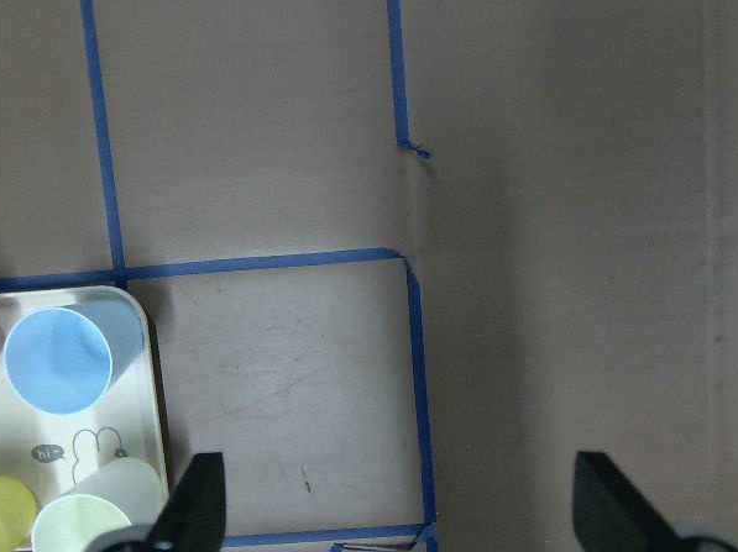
Still short of the cup seen at <64, 353> after the jaws advance 200 mm straight ahead? (yes/no)
Yes.

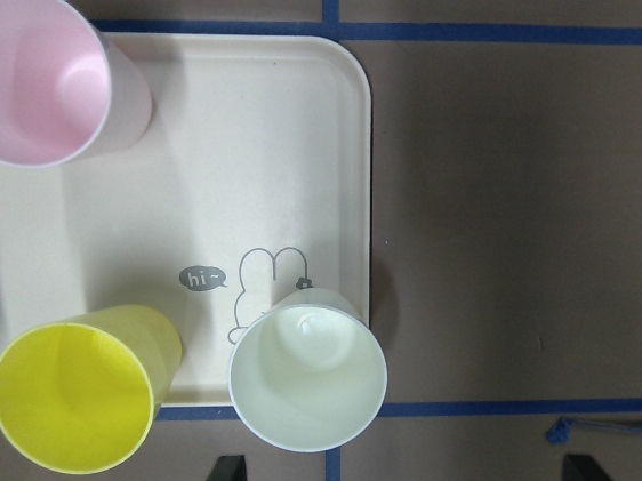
Still short of the cup seen at <309, 362> after the jaws advance 80 mm straight ahead? (yes/no)
Yes.

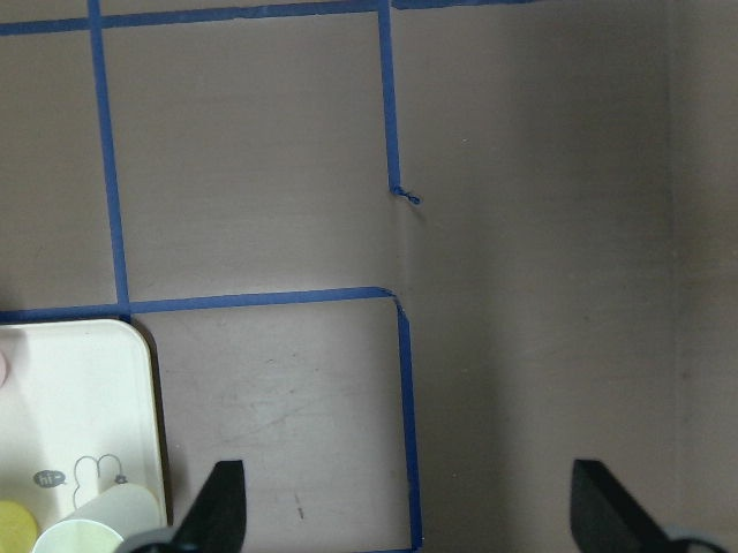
Still short of the cup seen at <123, 512> after the jaws advance 160 mm straight ahead? (yes/no)
Yes.

